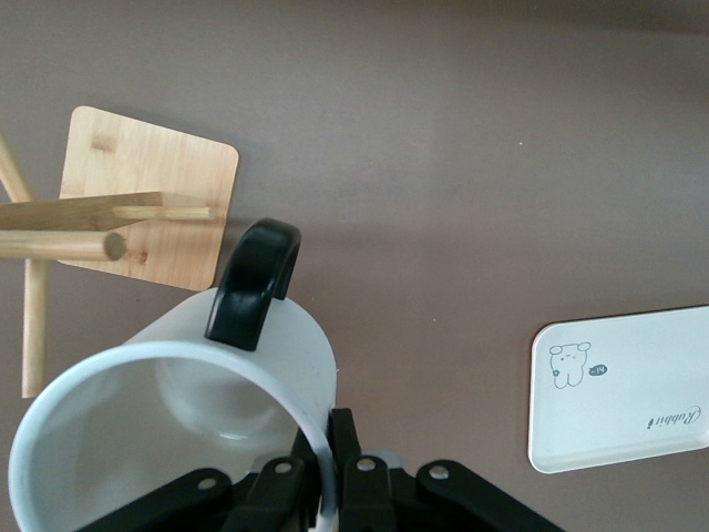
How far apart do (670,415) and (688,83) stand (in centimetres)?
45.0

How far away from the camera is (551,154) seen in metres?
0.510

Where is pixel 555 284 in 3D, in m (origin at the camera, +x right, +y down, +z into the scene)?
(0.252, 0.017, 0.545)

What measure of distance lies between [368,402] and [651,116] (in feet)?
1.625

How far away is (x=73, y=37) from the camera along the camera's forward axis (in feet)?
1.349

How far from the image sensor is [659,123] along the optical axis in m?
0.523

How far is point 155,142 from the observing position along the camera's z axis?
434 mm

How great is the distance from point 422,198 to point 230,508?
42.8 cm

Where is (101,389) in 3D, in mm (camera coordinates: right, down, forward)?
(-85, 39, 140)

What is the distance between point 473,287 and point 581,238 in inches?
5.98

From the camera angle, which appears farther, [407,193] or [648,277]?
[648,277]

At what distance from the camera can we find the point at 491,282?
531 mm

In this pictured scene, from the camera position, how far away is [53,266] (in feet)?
1.480

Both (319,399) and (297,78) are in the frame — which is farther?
(297,78)

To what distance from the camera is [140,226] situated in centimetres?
44.8

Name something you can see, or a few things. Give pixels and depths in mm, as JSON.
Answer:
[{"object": "peg", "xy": [65, 245], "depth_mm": 144}, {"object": "black handle", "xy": [254, 282], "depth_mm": 120}]

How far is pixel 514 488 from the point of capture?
0.599 meters

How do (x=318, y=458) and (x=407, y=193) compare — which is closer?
(x=318, y=458)
